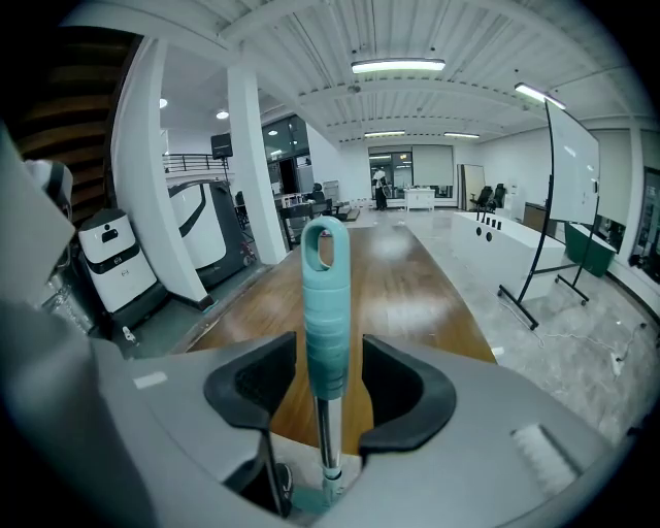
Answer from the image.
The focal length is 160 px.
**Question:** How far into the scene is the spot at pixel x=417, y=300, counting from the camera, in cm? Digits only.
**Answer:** 33.4

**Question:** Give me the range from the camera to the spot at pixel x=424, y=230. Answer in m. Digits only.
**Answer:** 3.100

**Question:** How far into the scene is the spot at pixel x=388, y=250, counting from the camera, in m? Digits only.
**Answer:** 0.620

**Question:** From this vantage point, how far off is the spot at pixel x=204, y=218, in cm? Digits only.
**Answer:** 123.0

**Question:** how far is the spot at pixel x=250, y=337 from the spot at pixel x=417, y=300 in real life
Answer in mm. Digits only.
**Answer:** 391

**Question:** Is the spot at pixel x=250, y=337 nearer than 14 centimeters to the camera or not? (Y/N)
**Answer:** N

